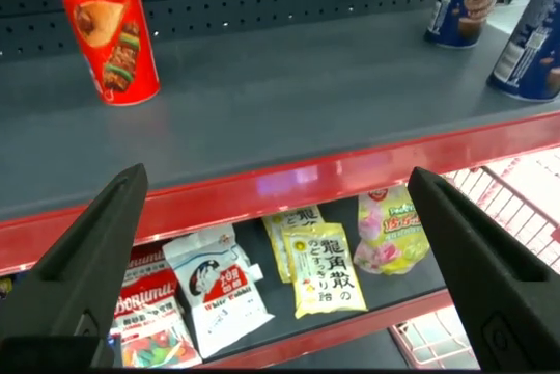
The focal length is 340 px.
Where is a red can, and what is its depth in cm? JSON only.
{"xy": [108, 25], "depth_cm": 29.7}
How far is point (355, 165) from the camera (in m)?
0.29
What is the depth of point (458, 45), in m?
0.43
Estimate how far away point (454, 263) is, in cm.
10.1
